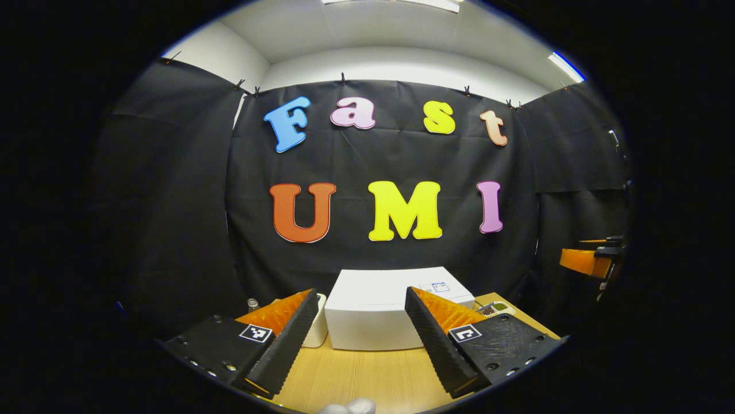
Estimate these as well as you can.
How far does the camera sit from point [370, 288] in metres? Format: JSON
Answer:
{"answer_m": 0.477}
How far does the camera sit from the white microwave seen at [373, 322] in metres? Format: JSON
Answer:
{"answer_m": 0.370}
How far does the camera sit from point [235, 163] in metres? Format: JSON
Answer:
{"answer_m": 0.695}
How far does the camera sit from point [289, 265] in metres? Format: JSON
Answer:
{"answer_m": 0.732}
